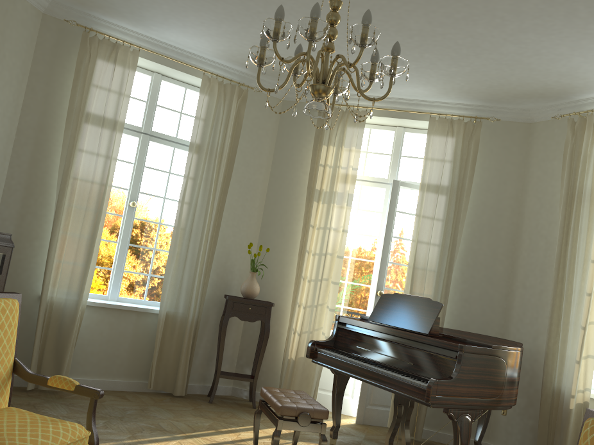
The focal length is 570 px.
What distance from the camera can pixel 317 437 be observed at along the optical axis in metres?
5.27

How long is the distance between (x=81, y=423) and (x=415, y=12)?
417 cm

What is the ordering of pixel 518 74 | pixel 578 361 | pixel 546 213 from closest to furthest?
pixel 578 361
pixel 518 74
pixel 546 213

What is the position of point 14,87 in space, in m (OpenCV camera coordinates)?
(-2.58, -1.23, 5.21)

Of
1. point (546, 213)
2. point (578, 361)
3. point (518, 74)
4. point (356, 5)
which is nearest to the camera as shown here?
point (356, 5)

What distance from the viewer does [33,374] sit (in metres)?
2.89

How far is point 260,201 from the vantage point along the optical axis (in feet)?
21.8

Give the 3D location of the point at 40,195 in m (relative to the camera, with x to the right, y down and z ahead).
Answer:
(-2.43, -0.25, 5.41)

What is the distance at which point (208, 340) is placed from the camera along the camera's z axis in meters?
6.30

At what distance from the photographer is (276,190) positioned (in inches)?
262

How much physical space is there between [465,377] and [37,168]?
4.22 metres

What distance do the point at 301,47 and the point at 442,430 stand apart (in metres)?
4.57

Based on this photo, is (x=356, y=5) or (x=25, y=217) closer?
(x=356, y=5)

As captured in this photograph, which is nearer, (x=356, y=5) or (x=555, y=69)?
(x=356, y=5)

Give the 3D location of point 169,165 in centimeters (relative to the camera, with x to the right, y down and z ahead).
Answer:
(-143, -64, 640)

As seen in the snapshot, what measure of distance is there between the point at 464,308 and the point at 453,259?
563mm

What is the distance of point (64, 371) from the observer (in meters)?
5.25

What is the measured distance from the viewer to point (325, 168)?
6397mm

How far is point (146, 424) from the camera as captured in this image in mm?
4771

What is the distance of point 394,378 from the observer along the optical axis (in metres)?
4.05

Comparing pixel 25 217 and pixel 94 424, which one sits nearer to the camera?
pixel 94 424

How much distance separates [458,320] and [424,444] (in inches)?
51.6

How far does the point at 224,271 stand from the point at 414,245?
6.97ft
